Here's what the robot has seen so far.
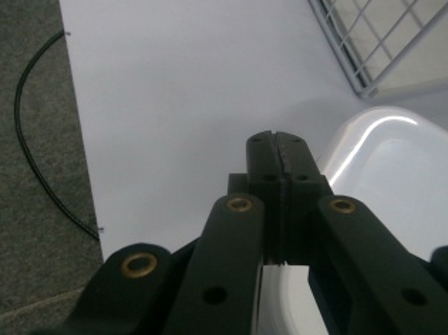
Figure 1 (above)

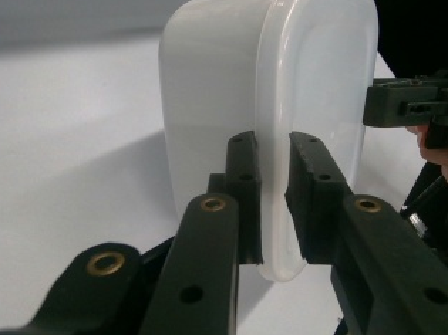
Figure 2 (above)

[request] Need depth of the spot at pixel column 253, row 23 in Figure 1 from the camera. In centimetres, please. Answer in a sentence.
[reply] The camera is separated from the spot at pixel column 253, row 23 in Figure 1 by 21.7 centimeters.
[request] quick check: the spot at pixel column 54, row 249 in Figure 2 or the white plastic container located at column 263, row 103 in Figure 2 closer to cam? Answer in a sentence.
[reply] Between the white plastic container located at column 263, row 103 in Figure 2 and the spot at pixel column 54, row 249 in Figure 2, the nearer to the camera turns out to be the white plastic container located at column 263, row 103 in Figure 2.
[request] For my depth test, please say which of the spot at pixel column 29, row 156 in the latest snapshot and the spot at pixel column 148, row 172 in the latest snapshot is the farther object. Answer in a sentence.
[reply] Ranking the spot at pixel column 29, row 156 in the latest snapshot and the spot at pixel column 148, row 172 in the latest snapshot by depth, the farther comes out as the spot at pixel column 148, row 172 in the latest snapshot.
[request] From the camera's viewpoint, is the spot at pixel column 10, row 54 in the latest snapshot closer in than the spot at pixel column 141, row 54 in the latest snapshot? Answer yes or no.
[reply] Yes.
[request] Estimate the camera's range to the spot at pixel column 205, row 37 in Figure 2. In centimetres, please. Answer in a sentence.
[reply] Along the camera's viewing axis, the spot at pixel column 205, row 37 in Figure 2 is 13.0 centimeters out.
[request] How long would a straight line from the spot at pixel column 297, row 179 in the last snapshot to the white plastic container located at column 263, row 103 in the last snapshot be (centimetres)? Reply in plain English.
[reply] Straight-line distance, the spot at pixel column 297, row 179 in the last snapshot to the white plastic container located at column 263, row 103 in the last snapshot: 3.2 centimeters.
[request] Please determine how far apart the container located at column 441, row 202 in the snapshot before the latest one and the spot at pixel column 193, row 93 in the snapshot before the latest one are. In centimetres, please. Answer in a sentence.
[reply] In the real scene, the container located at column 441, row 202 in the snapshot before the latest one and the spot at pixel column 193, row 93 in the snapshot before the latest one are separated by 17.1 centimeters, point to point.
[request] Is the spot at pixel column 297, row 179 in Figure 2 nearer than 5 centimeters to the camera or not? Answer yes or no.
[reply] No.
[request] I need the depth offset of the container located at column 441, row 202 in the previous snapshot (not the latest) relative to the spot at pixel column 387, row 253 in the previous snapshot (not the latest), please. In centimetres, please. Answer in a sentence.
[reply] Relative to the camera, the container located at column 441, row 202 in the previous snapshot (not the latest) is deeper than the spot at pixel column 387, row 253 in the previous snapshot (not the latest) by 12.5 centimeters.
